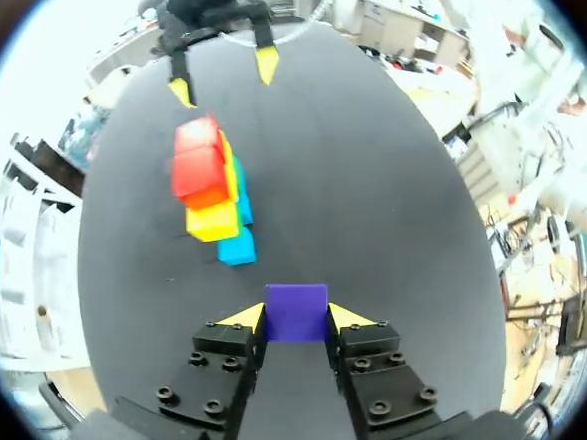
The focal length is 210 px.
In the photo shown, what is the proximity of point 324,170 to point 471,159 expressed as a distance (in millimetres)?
519

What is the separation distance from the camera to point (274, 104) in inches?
11.94

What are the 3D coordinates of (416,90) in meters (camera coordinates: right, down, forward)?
(1.151, -1.234, 1.457)

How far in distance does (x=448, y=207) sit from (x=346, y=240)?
0.166 m

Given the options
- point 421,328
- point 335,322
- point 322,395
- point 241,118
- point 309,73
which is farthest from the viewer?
point 309,73

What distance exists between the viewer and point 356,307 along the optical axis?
202mm

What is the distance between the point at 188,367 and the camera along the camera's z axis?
0.180 feet

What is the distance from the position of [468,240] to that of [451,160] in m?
0.137

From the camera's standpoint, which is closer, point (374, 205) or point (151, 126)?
point (374, 205)

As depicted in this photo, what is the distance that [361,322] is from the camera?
3.33 inches

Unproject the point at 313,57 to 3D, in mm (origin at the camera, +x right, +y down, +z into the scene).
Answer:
(43, -363, 365)

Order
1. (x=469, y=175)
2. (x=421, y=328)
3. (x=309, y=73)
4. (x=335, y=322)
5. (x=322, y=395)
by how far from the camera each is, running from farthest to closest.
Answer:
(x=469, y=175) → (x=309, y=73) → (x=421, y=328) → (x=322, y=395) → (x=335, y=322)

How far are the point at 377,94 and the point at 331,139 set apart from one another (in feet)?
0.535

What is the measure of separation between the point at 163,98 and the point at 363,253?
0.483 m

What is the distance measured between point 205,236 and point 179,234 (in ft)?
0.361

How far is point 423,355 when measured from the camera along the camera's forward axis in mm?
176

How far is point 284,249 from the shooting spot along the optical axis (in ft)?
0.740

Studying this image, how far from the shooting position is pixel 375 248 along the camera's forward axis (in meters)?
0.224

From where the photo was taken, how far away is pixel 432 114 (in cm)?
134.5

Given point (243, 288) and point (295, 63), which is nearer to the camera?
point (243, 288)

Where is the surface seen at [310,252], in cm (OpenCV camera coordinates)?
(1.8, 3.5, 22.4)

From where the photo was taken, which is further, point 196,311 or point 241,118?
point 241,118

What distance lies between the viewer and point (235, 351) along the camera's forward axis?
68 mm
